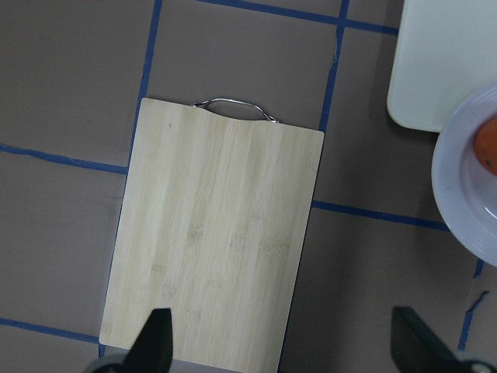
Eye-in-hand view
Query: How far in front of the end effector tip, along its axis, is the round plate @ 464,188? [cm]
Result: 28.9 centimetres
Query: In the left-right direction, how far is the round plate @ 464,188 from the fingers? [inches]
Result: 9.8 inches right
